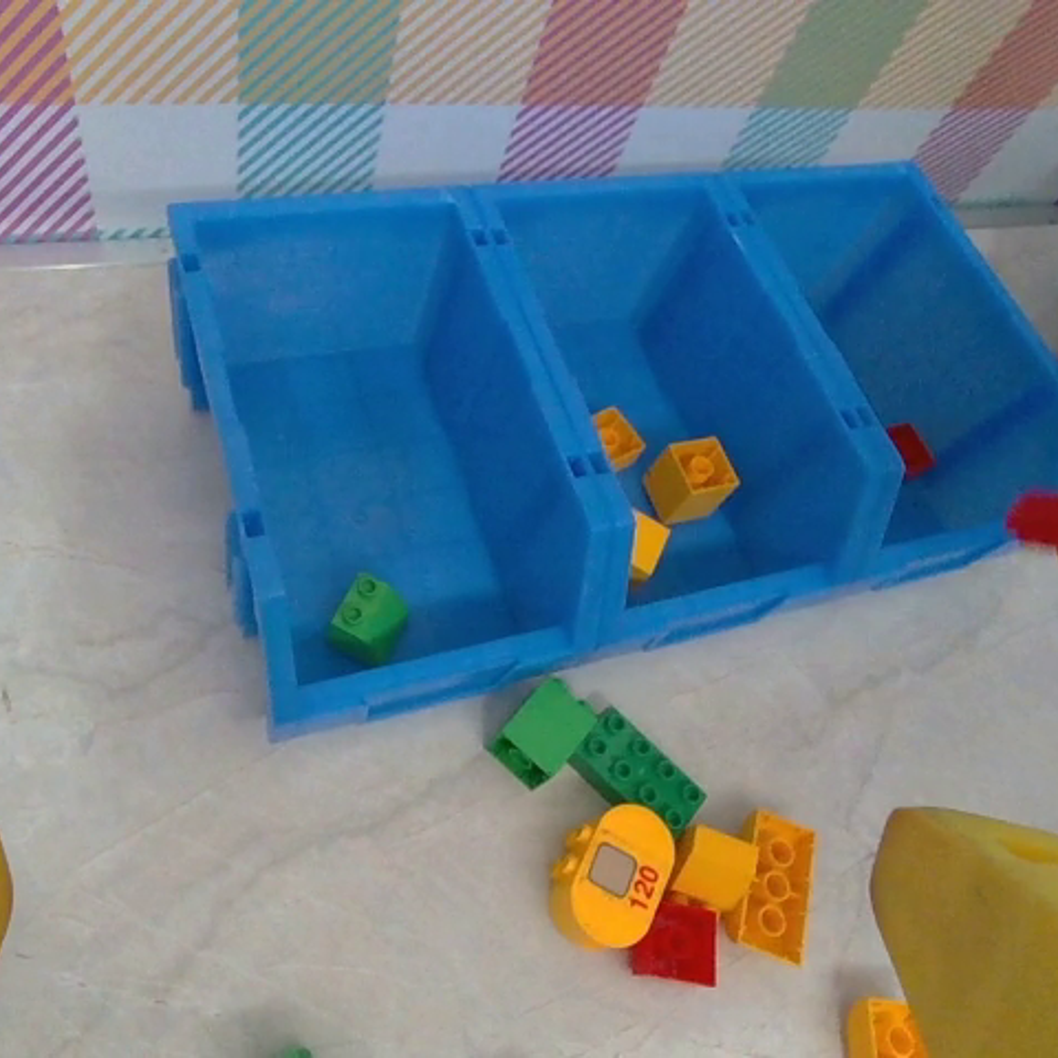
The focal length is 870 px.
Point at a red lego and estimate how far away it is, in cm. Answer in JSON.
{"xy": [675, 948], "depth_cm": 38.6}
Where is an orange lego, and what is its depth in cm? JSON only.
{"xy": [768, 915], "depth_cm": 40.1}
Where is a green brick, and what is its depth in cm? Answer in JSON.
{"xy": [554, 721], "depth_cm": 40.9}
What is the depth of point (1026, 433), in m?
0.491
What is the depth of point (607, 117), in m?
0.569
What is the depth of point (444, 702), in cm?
41.4
